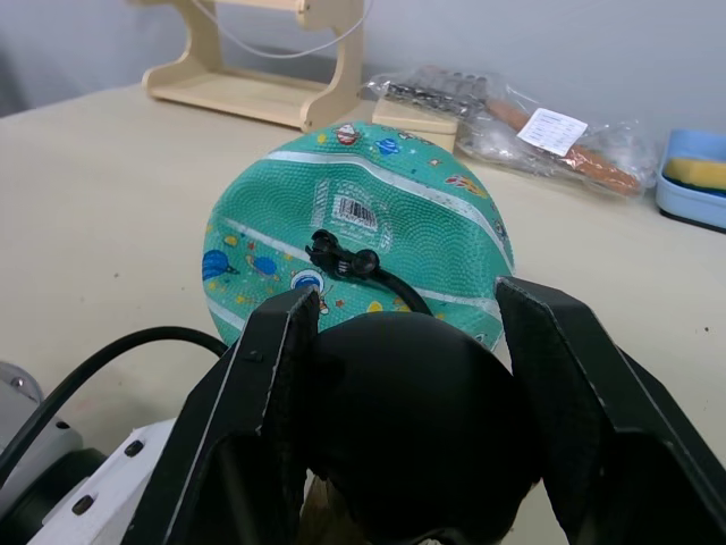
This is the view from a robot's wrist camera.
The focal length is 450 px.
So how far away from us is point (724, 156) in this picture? From the lens, point (724, 156) is about 539 mm away.
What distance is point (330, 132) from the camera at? The depth of point (330, 132) is 243 mm.
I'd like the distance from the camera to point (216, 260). The depth of point (216, 260) is 255 mm.
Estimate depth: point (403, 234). The depth of point (403, 234) is 224 mm.
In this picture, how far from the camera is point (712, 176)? The depth of point (712, 176) is 471 mm.
